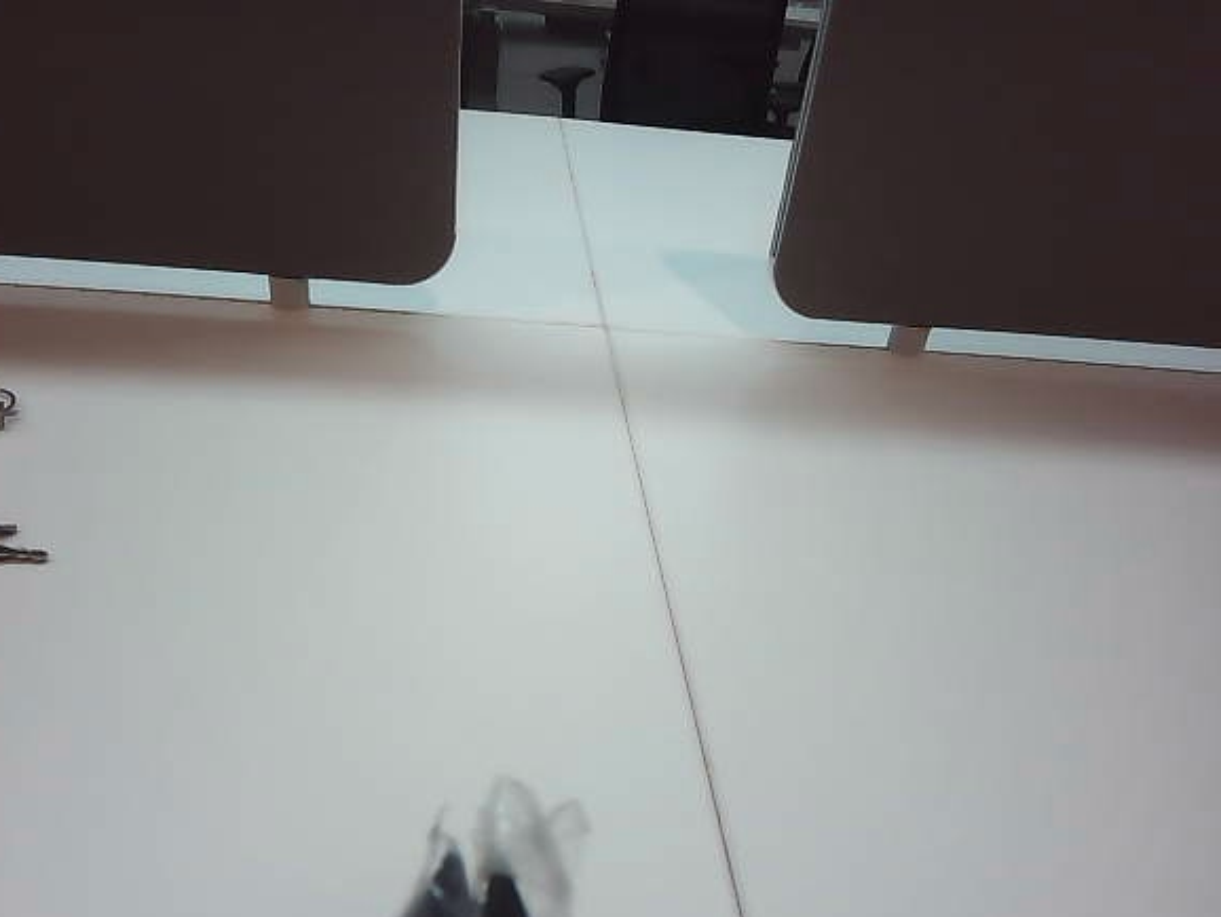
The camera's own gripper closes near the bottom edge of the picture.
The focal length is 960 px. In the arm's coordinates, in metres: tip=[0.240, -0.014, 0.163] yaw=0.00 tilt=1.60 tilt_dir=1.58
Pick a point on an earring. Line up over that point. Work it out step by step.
Earring: at (3, 417)
Where the gripper would land: below the picture
Gap right in the picture ≈ -0.254 m
Gap up in the picture ≈ 0.355 m
Picture right, in the arm's axes = (cos(yaw), sin(yaw)) = (cos(0.00), sin(0.00)) = (1.000, 0.000)
Picture up, in the arm's axes = (-sin(yaw), cos(yaw)) = (0.000, 1.000)
Move = gap right · picture right + gap up · picture up = -0.254 · (1.000, 0.000) + 0.355 · (0.000, 1.000) = (-0.254, 0.355) m
Target = tip + move = (0.240, -0.014) + (-0.254, 0.355) = (-0.014, 0.341) m
Length of the move = √((-0.254)² + 0.355²) = 0.437 m
Lined up to begin with (within 0.02 m)? 0.437 ≥ 0.02, so no
